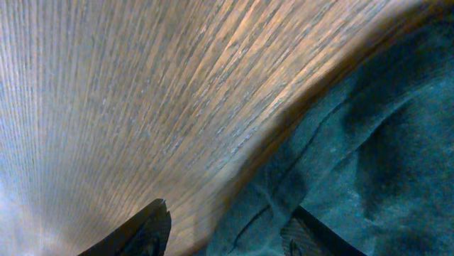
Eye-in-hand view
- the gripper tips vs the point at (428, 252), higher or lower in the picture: Higher.
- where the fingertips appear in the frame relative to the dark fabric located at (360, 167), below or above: Below.
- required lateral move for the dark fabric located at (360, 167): Right.
